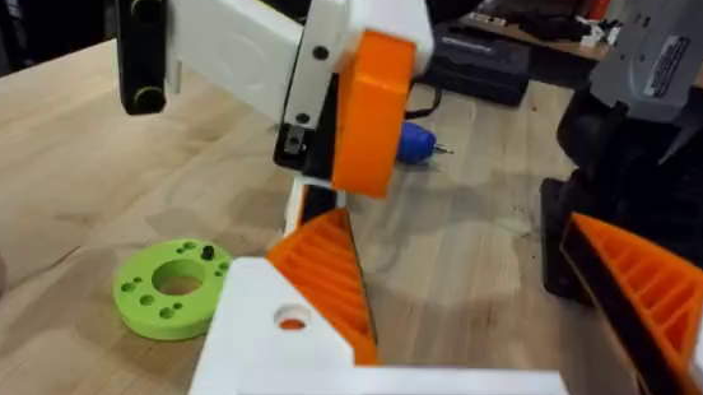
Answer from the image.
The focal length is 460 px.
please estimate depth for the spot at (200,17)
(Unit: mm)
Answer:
Depth: 263 mm.
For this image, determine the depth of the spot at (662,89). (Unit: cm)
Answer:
Looks like 34.7 cm.
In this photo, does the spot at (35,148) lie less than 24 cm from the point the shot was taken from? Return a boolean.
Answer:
False
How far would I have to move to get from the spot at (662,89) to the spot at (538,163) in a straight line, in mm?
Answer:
Approximately 256 mm.
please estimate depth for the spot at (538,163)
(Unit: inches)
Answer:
Its depth is about 23.6 in.
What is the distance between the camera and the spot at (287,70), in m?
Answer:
I'd say 0.250 m.
